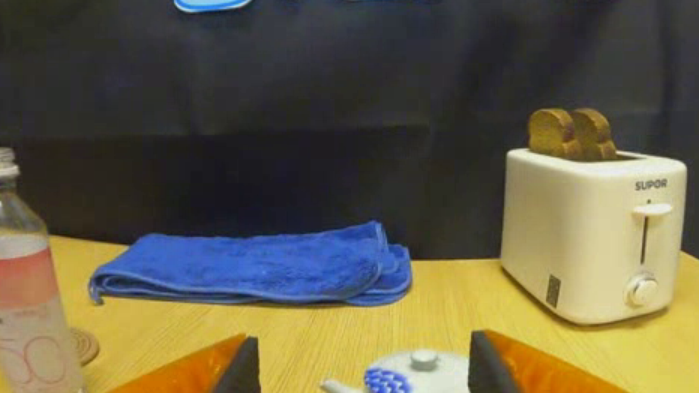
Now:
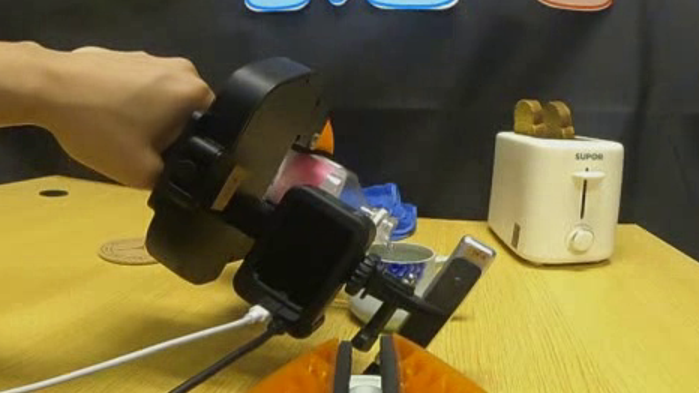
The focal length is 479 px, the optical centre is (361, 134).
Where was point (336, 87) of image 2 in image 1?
[294, 103]
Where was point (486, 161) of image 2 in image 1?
[494, 188]
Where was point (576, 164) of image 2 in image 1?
[636, 196]
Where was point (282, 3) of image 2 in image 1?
[221, 0]
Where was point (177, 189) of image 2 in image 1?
moved
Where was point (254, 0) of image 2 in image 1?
out of view
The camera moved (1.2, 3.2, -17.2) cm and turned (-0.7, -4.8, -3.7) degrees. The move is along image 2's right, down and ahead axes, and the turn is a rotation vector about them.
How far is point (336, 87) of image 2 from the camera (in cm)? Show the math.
In image 1: (294, 103)
Lens distortion: small
Corrected for the turn = (294, 103) rotated by (0.7, 4.8, 3.7) degrees = (337, 94)
Shift in y = 94 - 87 = 7 px, too small to triangulate
Depth ≈ 76.9 cm
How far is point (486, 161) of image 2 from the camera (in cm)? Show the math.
In image 1: (494, 188)
Lens distortion: too large to triangulate
Depth ≈ 75.8 cm
